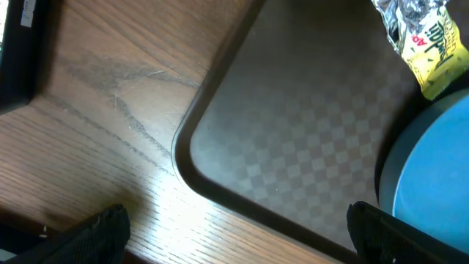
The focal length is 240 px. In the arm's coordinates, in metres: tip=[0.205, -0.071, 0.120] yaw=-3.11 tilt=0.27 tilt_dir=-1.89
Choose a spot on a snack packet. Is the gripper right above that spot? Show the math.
Snack packet: pixel (422, 29)
Going straight down, the gripper lands at: (222, 141)
Error right in the image ≈ 0.173 m
Error up in the image ≈ 0.101 m
Image right, in the arm's axes = (cos(yaw), sin(yaw)) = (cos(-3.11), sin(-3.11)) = (-1.000, -0.032)
Image up, in the arm's axes = (-sin(yaw), cos(yaw)) = (0.032, -1.000)
Move = error right × image right + error up × image up = 0.173 × (-1.000, -0.032) + 0.101 × (0.032, -1.000) = (-0.170, -0.107) m
Goal = tip + move = (0.205, -0.071) + (-0.170, -0.107) = (0.035, -0.178) m
Distance to move = √((-0.170)² + (-0.107)²) = 0.201 m
Lined up (within 0.02 m)? 0.201 ≥ 0.02, so no
